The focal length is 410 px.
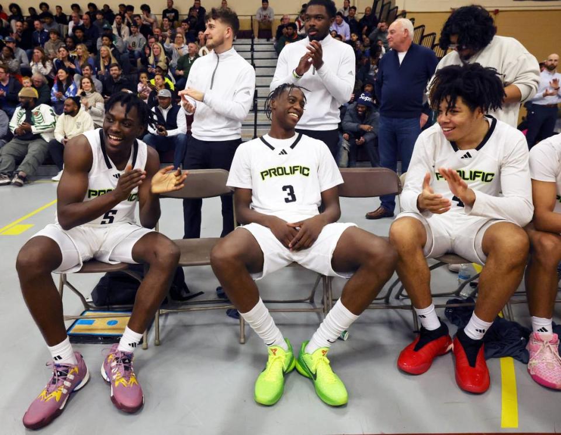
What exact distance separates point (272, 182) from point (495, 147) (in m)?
1.23

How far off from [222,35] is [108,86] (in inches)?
258

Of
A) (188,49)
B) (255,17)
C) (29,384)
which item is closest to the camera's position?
(29,384)

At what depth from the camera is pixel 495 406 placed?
1.90 m

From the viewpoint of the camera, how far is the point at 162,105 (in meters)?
6.75

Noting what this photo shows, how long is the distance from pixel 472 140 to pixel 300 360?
4.91 ft

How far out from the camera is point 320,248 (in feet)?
6.98

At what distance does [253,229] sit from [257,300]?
0.37 m

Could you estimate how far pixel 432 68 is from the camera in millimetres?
3902

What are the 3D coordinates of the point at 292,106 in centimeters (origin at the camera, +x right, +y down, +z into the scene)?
(7, -65, 240)

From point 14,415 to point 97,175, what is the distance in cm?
120

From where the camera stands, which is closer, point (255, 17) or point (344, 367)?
point (344, 367)

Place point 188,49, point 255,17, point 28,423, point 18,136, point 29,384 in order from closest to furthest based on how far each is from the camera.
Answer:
1. point 28,423
2. point 29,384
3. point 18,136
4. point 188,49
5. point 255,17

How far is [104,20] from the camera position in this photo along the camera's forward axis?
467 inches

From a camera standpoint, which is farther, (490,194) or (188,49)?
(188,49)

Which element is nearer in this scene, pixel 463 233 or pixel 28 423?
pixel 28 423

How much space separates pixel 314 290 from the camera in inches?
107

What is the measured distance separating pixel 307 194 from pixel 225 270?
0.68 meters

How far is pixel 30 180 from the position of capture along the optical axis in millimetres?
6848

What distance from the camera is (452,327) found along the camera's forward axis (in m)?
2.58

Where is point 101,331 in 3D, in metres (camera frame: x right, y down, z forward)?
(-1.06, 0.67, 2.44)

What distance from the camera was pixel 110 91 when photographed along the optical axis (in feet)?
27.6

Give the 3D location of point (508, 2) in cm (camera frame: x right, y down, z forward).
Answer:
(594, -560, 1073)
